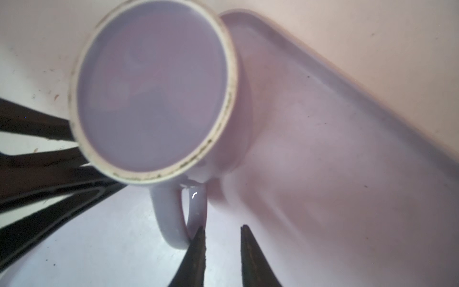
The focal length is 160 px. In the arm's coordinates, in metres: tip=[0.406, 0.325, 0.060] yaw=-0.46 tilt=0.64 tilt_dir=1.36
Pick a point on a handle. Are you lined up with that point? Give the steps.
Handle: at (177, 233)
Spot straight below the gripper: (227, 214)
Error right in the image ≈ -0.017 m
Error up in the image ≈ 0.006 m (measured parallel to the ground, though from here the point appears below the landing spot)
Image right, in the arm's axes = (cos(yaw), sin(yaw)) = (cos(-0.46), sin(-0.46)) = (0.896, -0.444)
Image up, in the arm's axes = (-sin(yaw), cos(yaw)) = (0.444, 0.896)
Move = error right × image right + error up × image up = -0.017 × (0.896, -0.444) + 0.006 × (0.444, 0.896) = (-0.013, 0.013) m
Target = tip + move = (0.406, 0.325) + (-0.013, 0.013) = (0.393, 0.338) m
Length of the move = √((-0.013)² + 0.013²) = 0.018 m
Lined up (within 0.02 m)? 0.018 < 0.02, so yes
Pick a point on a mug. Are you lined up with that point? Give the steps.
Mug: at (160, 101)
Spot straight below the gripper: (227, 214)
Error right in the image ≈ -0.013 m
Error up in the image ≈ 0.060 m
Image right, in the arm's axes = (cos(yaw), sin(yaw)) = (cos(-0.46), sin(-0.46)) = (0.896, -0.444)
Image up, in the arm's axes = (-sin(yaw), cos(yaw)) = (0.444, 0.896)
Move = error right × image right + error up × image up = -0.013 × (0.896, -0.444) + 0.060 × (0.444, 0.896) = (0.015, 0.060) m
Target = tip + move = (0.406, 0.325) + (0.015, 0.060) = (0.421, 0.385) m
Length of the move = √(0.015² + 0.060²) = 0.062 m
Lined up (within 0.02 m)? 0.062 ≥ 0.02, so no
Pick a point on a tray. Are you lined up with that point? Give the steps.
Tray: at (341, 189)
Spot straight below the gripper: (227, 214)
Error right in the image ≈ 0.088 m
Error up in the image ≈ 0.021 m
Image right, in the arm's axes = (cos(yaw), sin(yaw)) = (cos(-0.46), sin(-0.46)) = (0.896, -0.444)
Image up, in the arm's axes = (-sin(yaw), cos(yaw)) = (0.444, 0.896)
Move = error right × image right + error up × image up = 0.088 × (0.896, -0.444) + 0.021 × (0.444, 0.896) = (0.088, -0.020) m
Target = tip + move = (0.406, 0.325) + (0.088, -0.020) = (0.494, 0.305) m
Length of the move = √(0.088² + (-0.020)²) = 0.090 m
Lined up (within 0.02 m)? 0.090 ≥ 0.02, so no
